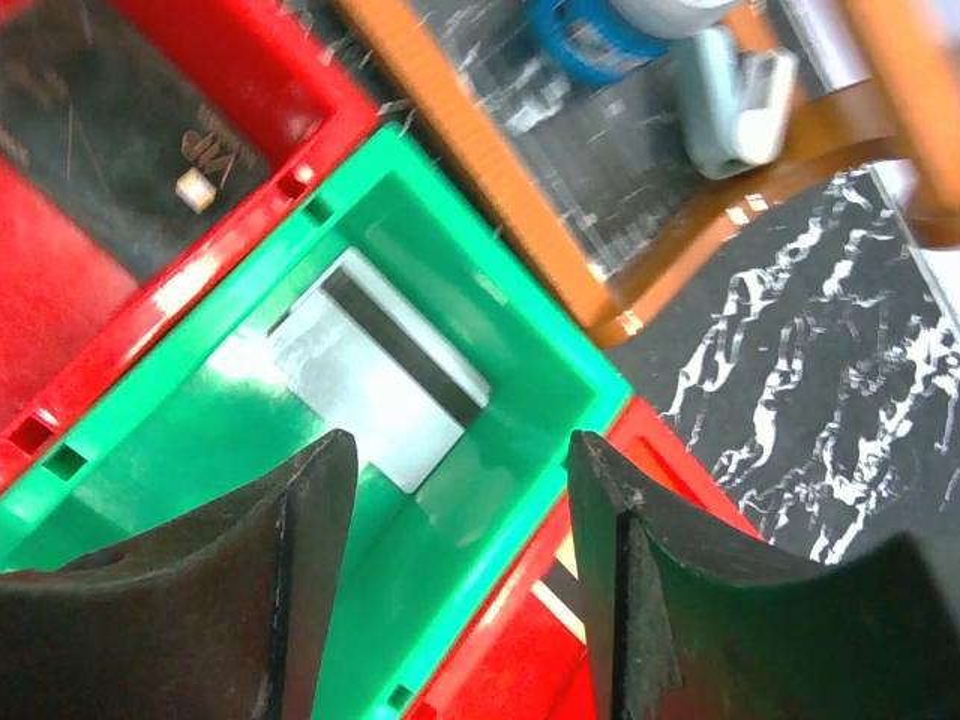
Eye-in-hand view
the thin credit card near [63, 89] left-right relation to gripper: Left.
fingertip-to-green bin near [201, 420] lateral offset: 97 mm to the left.
the green bin forward separation from the jaw tips along the gripper's pointing direction: 55 mm.
the thin credit card near [63, 89] z distance from camera: 209 mm.
